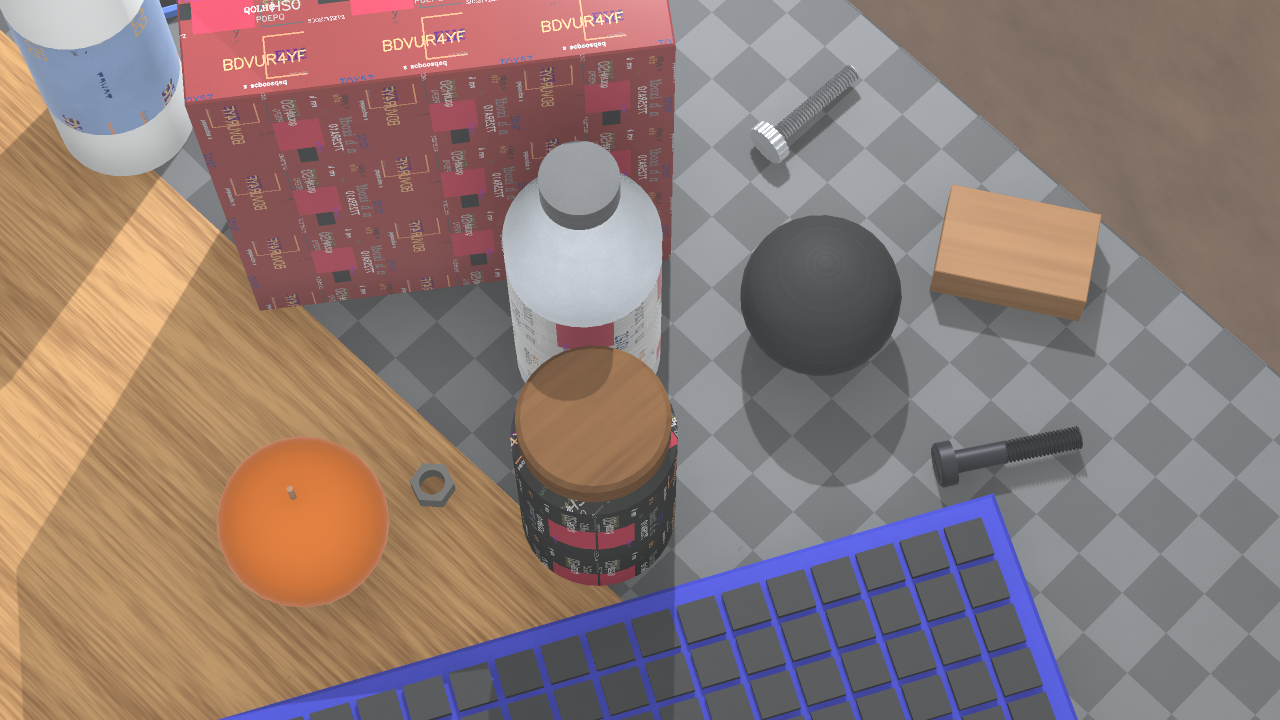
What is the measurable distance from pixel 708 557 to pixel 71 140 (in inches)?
12.87

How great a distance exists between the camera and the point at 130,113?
1.06 metres

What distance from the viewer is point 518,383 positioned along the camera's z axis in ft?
3.52

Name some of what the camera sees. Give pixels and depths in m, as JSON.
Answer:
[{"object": "ball", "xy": [820, 295], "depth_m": 1.019}, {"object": "bottle", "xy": [583, 260], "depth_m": 0.942}]

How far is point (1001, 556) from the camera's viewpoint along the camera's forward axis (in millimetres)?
1031

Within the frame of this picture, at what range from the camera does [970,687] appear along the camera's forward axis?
39.68 inches

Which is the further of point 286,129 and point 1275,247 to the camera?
point 1275,247

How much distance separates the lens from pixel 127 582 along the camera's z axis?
40.99 inches

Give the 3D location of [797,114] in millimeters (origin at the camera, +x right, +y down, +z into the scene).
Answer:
(69, -107, 1106)

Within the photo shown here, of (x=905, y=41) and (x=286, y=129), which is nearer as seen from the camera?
(x=286, y=129)

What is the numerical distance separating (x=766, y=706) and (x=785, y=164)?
247 mm

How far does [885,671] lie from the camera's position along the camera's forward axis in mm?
1010

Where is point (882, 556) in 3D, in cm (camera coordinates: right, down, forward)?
(9.8, 8.0, 102.8)

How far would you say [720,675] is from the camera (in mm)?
1010

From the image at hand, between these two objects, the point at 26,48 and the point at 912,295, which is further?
the point at 912,295

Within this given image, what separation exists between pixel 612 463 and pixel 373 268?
179mm

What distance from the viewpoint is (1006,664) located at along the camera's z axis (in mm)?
1011

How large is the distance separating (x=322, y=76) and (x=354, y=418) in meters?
0.20
